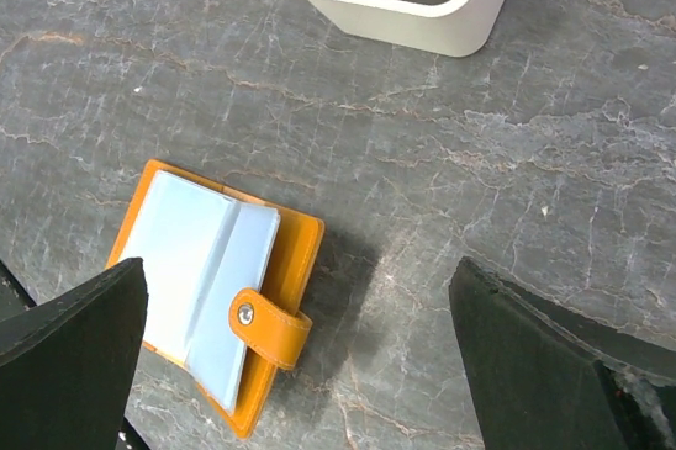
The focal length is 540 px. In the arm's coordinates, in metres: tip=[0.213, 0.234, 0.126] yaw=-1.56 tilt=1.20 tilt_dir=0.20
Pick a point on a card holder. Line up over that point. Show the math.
Card holder: pixel (272, 326)
Where the gripper would land: (407, 302)
Error right in the image ~ -0.044 m
Error up in the image ~ -0.013 m
Image right, in the arm's axes = (cos(yaw), sin(yaw)) = (cos(-1.56), sin(-1.56)) = (0.011, -1.000)
Image up, in the arm's axes = (-sin(yaw), cos(yaw)) = (1.000, 0.011)
Move = error right * image right + error up * image up = -0.044 * (0.011, -1.000) + (-0.013) * (1.000, 0.011) = (-0.013, 0.044) m
Goal = tip + move = (0.213, 0.234) + (-0.013, 0.044) = (0.200, 0.278) m
Length of the move = sqrt((-0.013)**2 + 0.044**2) = 0.046 m
Lined up already (within 0.02 m)? 0.046 >= 0.02, so no
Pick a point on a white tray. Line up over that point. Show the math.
White tray: pixel (445, 27)
Where the gripper would land: (407, 302)
Error right in the image ~ 0.034 m
Error up in the image ~ 0.113 m
Image right, in the arm's axes = (cos(yaw), sin(yaw)) = (cos(-1.56), sin(-1.56)) = (0.011, -1.000)
Image up, in the arm's axes = (-sin(yaw), cos(yaw)) = (1.000, 0.011)
Move = error right * image right + error up * image up = 0.034 * (0.011, -1.000) + 0.113 * (1.000, 0.011) = (0.113, -0.033) m
Goal = tip + move = (0.213, 0.234) + (0.113, -0.033) = (0.326, 0.201) m
Length of the move = sqrt(0.113**2 + (-0.033)**2) = 0.118 m
Lined up already (within 0.02 m)? 0.118 >= 0.02, so no
